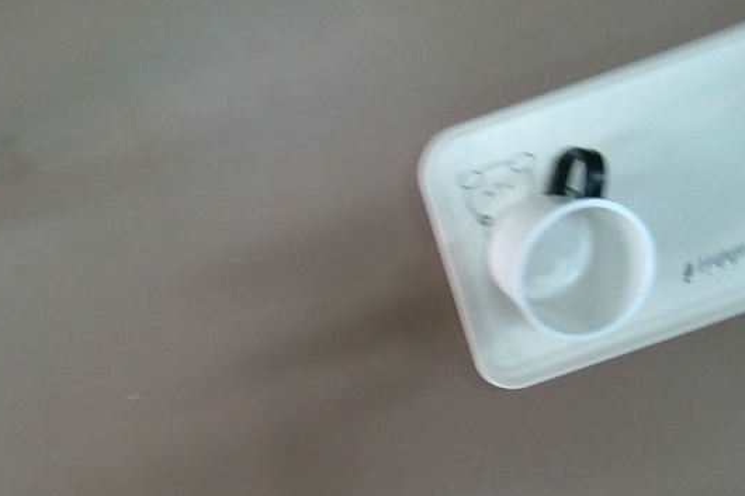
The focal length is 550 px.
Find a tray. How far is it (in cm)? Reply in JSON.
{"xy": [744, 127], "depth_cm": 42.0}
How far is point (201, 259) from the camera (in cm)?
42.1
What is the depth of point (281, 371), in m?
0.453
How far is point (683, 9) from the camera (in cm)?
39.4
